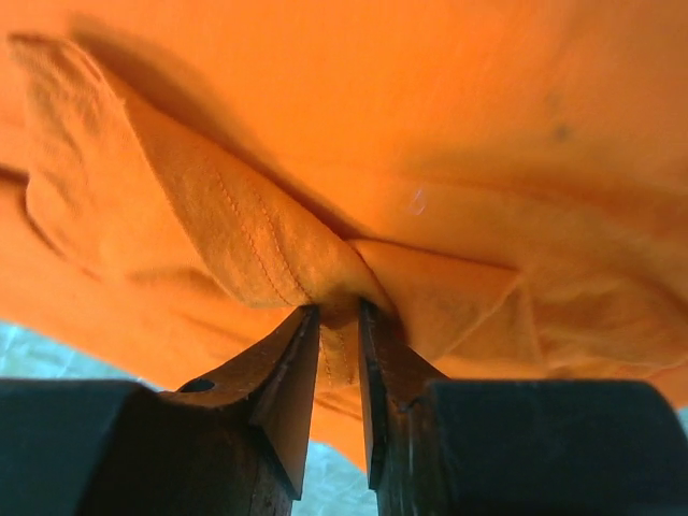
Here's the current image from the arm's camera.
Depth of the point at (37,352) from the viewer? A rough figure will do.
The picture puts the point at (37,352) at a depth of 0.26 meters.

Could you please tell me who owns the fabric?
Sorry, the photo can't show that.

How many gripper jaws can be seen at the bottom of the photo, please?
There are two gripper jaws in view.

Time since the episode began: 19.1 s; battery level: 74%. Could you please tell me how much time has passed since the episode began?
It has been 19.1 s since the episode began.

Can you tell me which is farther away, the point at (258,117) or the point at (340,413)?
In this photo, of the point at (258,117) and the point at (340,413), the more distant one is the point at (340,413).

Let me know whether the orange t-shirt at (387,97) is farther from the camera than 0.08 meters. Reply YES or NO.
YES.

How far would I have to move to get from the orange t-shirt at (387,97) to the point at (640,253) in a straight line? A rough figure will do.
The straight-line distance between the orange t-shirt at (387,97) and the point at (640,253) is 0.08 meters.

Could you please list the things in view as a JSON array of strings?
["orange fabric", "dark gripper jaws", "pale blue-green mottled surface"]

